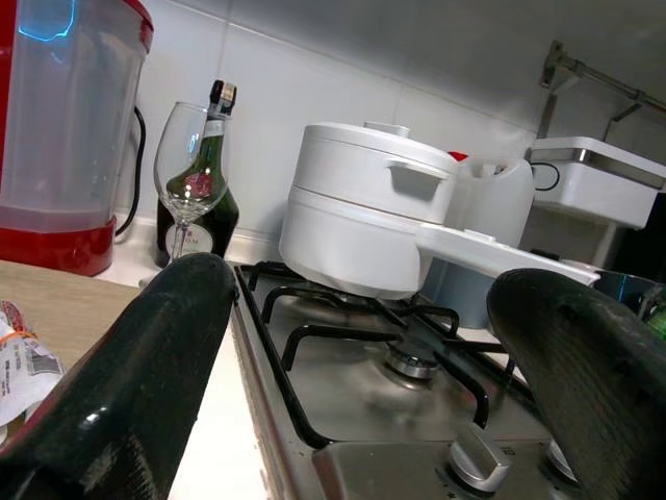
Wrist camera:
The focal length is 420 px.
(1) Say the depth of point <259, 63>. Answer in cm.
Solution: 60.7 centimeters.
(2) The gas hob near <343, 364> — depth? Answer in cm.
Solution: 36.0 centimeters.
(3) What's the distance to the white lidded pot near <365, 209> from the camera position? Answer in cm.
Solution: 43.5 centimeters.
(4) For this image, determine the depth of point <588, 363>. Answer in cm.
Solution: 6.9 centimeters.
